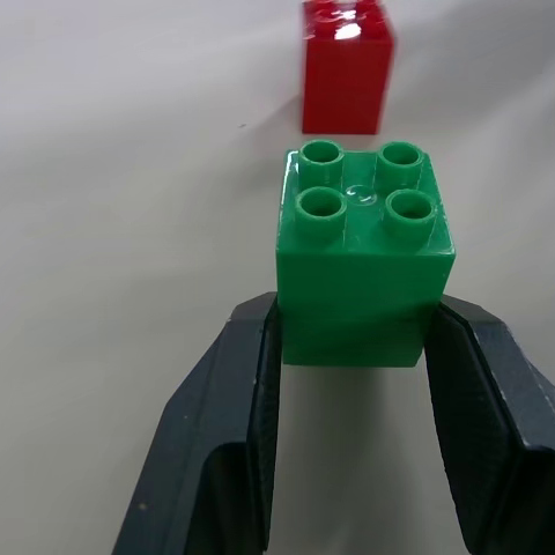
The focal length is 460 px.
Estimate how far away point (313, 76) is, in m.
0.163
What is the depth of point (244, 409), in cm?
6.2
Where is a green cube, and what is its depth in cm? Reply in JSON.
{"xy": [363, 249], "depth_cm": 8.3}
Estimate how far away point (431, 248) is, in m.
0.083
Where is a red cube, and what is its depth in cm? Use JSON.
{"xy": [346, 68], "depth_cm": 16.1}
